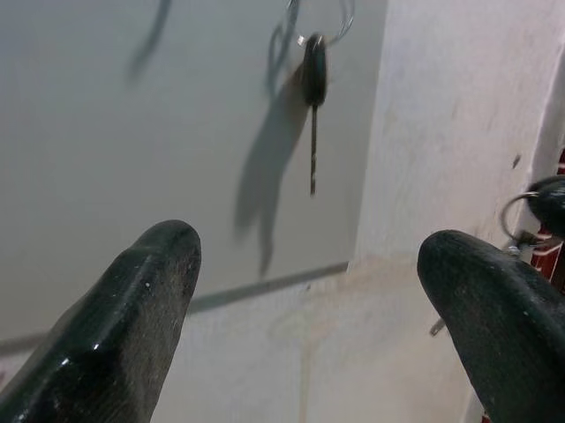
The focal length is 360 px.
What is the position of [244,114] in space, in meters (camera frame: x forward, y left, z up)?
(0.182, 0.021, 0.049)

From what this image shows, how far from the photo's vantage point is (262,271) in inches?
8.57

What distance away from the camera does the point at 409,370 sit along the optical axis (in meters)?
0.36

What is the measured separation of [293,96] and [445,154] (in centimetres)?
16.4

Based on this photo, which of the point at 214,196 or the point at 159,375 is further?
the point at 214,196

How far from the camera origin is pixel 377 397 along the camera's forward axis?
0.34 meters

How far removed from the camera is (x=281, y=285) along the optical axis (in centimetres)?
23.3

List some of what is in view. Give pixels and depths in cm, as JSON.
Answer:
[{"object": "key", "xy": [312, 76], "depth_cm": 17.2}]

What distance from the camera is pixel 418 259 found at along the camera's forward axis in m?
0.10

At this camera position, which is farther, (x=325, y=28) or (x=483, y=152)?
(x=483, y=152)

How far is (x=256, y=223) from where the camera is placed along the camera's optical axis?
0.20 metres

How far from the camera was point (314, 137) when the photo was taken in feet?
0.67

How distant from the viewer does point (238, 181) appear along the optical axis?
191 millimetres

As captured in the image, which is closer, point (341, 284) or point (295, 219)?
point (295, 219)

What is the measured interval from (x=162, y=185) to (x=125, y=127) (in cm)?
3.0

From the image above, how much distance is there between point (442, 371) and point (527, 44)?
347 millimetres

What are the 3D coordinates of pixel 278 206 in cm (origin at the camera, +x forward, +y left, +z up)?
(20.9, 0.4, 0.2)

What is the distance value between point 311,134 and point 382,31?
0.08m
